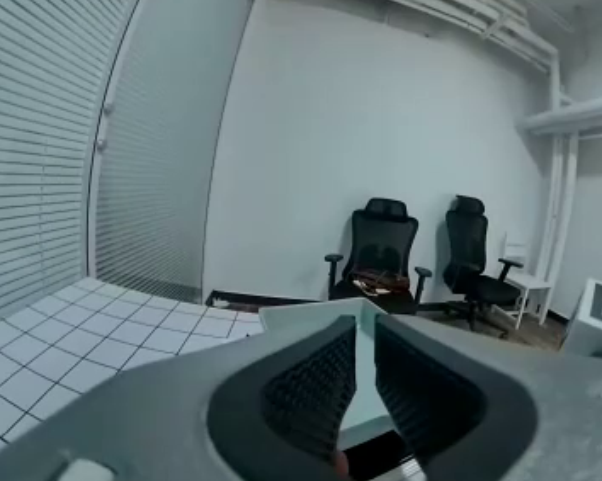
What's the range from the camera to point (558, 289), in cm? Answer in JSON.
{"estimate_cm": 172}

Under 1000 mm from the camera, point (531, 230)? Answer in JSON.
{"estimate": false}

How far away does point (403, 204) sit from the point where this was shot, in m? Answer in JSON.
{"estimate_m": 1.81}

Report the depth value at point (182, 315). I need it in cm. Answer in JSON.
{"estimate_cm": 57}

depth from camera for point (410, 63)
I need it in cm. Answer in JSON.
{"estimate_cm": 170}

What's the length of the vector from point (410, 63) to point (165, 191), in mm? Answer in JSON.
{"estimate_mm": 2049}

